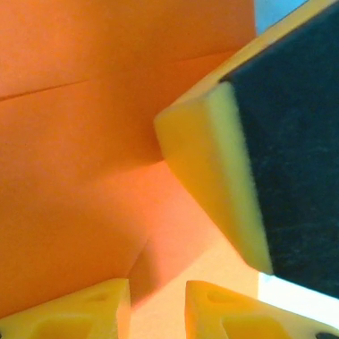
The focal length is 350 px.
How far to the left or right of where the gripper is pointing is the paper at x=36, y=173?
0.027 meters to the left
How much up-down offset separates the paper at x=36, y=173 from the TCP's approach line in the tool frame?
0.037 meters up
